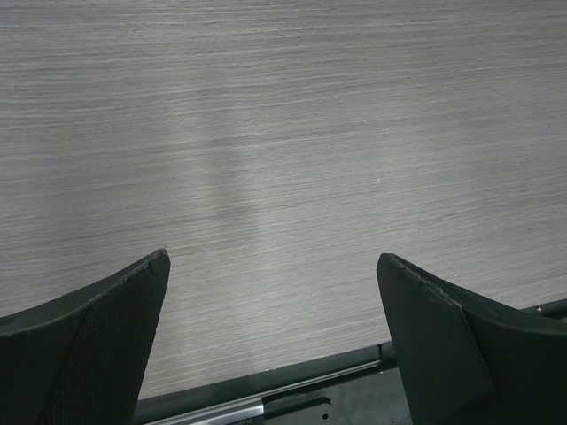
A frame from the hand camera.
**Which is the closer of the two, the spot at pixel column 457, row 189 or the spot at pixel column 268, row 107? Tell me briefly.**
The nearer one is the spot at pixel column 268, row 107.

**The spot at pixel column 439, row 166 and the spot at pixel column 458, row 354: distance? In cm, please. Tell me briefly.**
I'd say 32.4 cm.

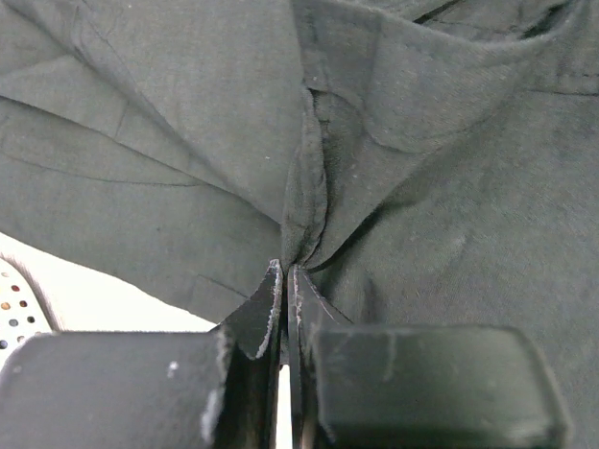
**Which is the closer of the two, the spot at pixel column 500, row 167 or the spot at pixel column 66, row 131? Tell me briefly.**
The nearer one is the spot at pixel column 500, row 167.

**The spot at pixel column 186, row 187 and the spot at pixel column 144, row 87: distance? In cm, please. Tell me briefly.**
I'd say 5.4 cm.

